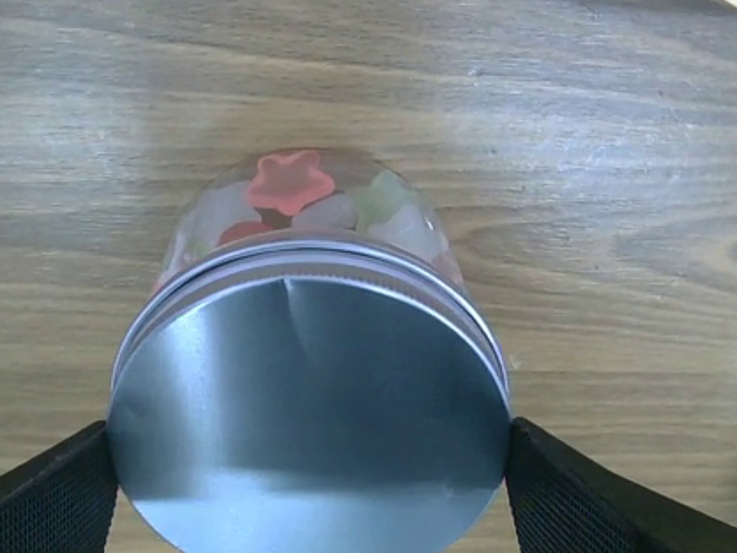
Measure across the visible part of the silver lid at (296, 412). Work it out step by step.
Actual size ≈ 7.7 cm
Endpoints: (110, 412), (508, 412)
Apparent size = 508 - 110 = 398 px
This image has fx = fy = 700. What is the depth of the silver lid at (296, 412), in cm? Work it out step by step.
Depth = focal length · actual size / apparent size = 700 · 7.7 / 398 = 13.5 cm
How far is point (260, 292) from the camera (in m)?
0.121
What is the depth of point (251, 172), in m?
0.167
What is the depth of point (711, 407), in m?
0.232
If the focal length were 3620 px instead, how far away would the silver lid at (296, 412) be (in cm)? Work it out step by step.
Depth = focal length · actual size / apparent size = 3620 · 7.7 / 398 = 70.0 cm
